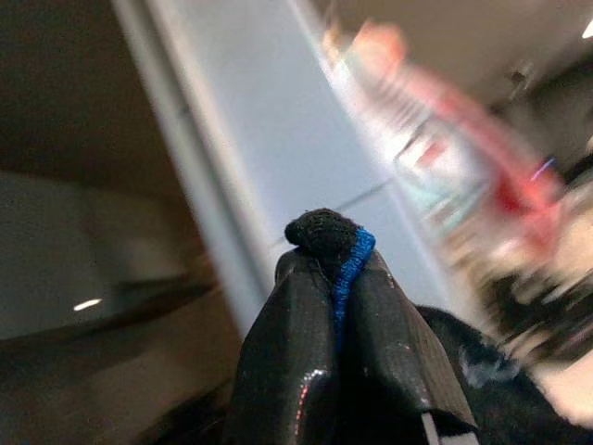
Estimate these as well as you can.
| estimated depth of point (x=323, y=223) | 3 inches. |
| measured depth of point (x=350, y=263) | 3 inches. |
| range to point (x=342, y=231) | 3 inches. |
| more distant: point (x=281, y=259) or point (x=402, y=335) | Point (x=281, y=259). |
